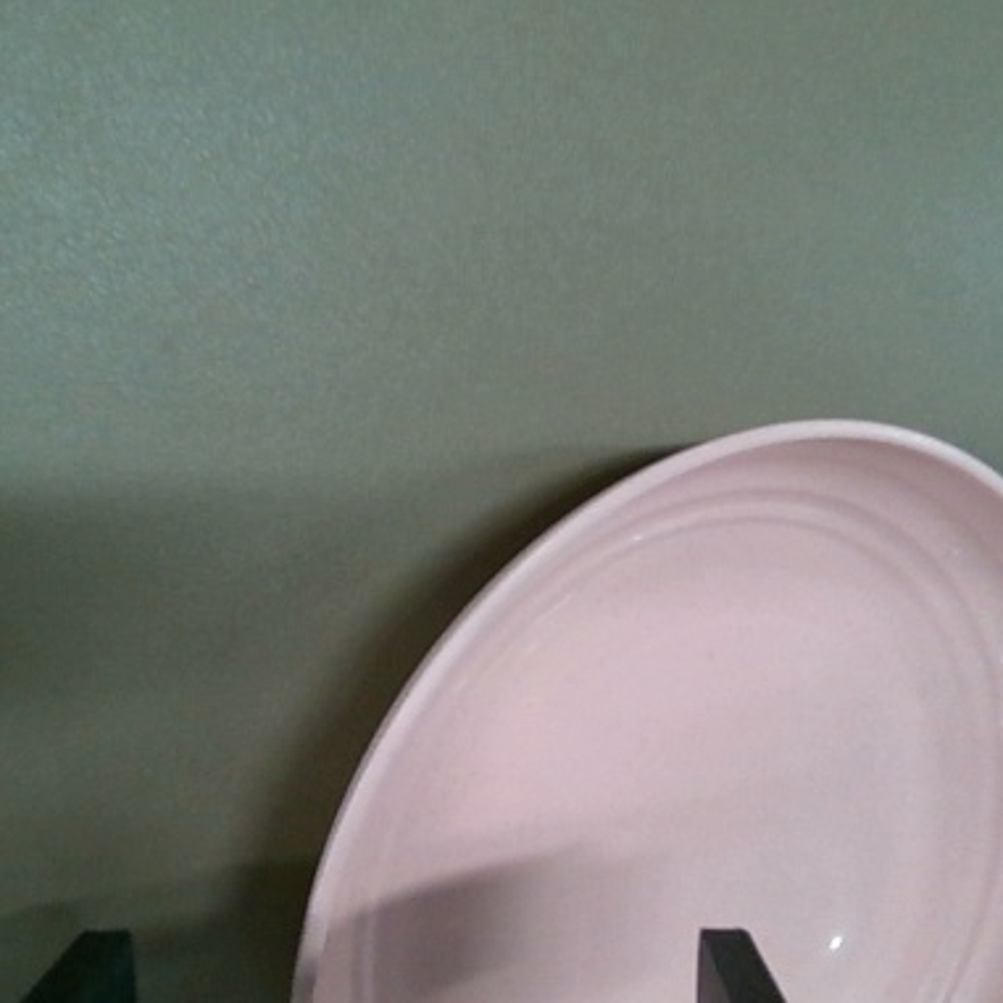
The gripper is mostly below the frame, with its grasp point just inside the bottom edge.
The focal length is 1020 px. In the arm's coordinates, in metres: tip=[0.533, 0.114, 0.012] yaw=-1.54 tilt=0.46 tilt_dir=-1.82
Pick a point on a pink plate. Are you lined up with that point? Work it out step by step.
Pink plate: at (785, 693)
Spot straight below the gripper: (386, 914)
Offset right in the picture ≈ 0.093 m
Offset up in the picture ≈ 0.023 m
Picture right, in the arm's axes = (cos(yaw), sin(yaw)) = (cos(-1.54), sin(-1.54)) = (0.031, -1.000)
Picture up, in the arm's axes = (-sin(yaw), cos(yaw)) = (1.000, 0.031)
Move = offset right × picture right + offset up × picture up = 0.093 × (0.031, -1.000) + 0.023 × (1.000, 0.031) = (0.026, -0.092) m
New position = tip + move = (0.533, 0.114) + (0.026, -0.092) = (0.559, 0.022) m
Distance to move = √(0.026² + (-0.092)²) = 0.096 m
Lined up (within 0.02 m)? 0.096 ≥ 0.02, so no
